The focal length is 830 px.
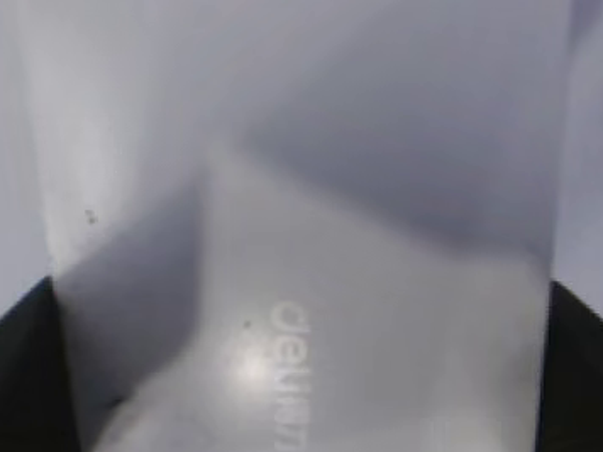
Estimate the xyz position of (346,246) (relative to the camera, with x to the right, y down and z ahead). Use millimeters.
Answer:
(5, 2, 99)

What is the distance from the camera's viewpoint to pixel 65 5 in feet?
0.292

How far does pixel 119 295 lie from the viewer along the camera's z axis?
0.104 metres

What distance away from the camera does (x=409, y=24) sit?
0.087 m

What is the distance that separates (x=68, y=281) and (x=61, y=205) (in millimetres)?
10

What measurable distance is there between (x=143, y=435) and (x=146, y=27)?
5.5 centimetres

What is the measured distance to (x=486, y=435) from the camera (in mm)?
110

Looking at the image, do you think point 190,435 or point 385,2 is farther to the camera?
point 190,435

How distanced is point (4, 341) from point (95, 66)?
34mm

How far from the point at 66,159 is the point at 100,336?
24 mm

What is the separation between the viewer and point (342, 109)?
9.2 cm

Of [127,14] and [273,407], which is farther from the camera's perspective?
[273,407]

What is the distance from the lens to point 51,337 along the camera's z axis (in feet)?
0.334

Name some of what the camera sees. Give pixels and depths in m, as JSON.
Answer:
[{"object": "white rounded plastic eraser", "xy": [302, 115], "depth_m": 0.092}]

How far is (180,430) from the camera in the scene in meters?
0.113

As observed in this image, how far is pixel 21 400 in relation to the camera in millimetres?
93

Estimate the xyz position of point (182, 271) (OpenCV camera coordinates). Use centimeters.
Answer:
(-1.4, 0.5, 10.2)
